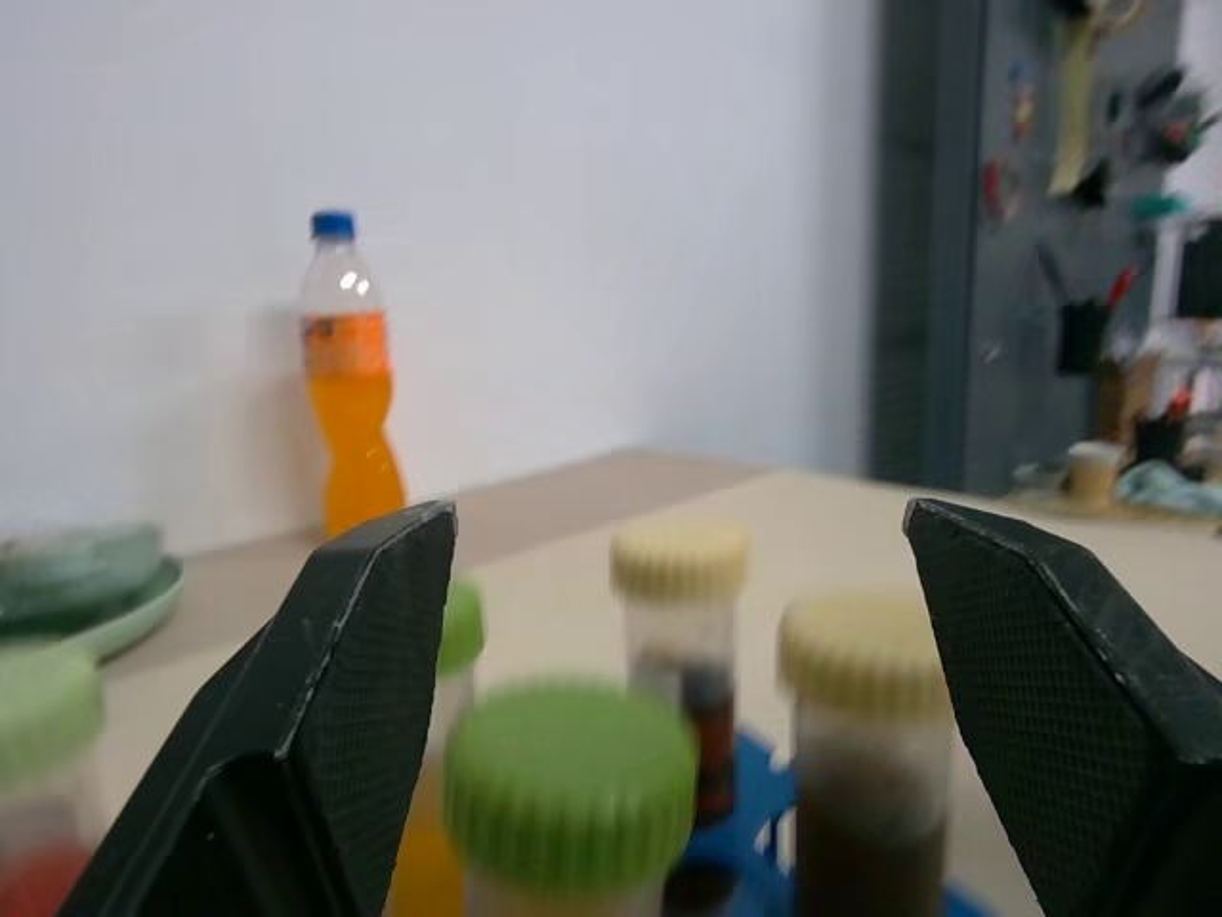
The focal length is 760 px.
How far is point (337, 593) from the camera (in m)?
0.07
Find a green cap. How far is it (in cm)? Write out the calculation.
Position in the image: (569, 774)
Edge pixels: (445, 788), (694, 788)
Size in pixels = 694 - 445 = 249 px
Physical size: about 3.4 cm
Distance from the camera = focal length * physical size / size in pixels = 760 * 3.4 / 249 = 10.4 cm
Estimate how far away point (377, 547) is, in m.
0.08
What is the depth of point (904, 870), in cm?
14.1
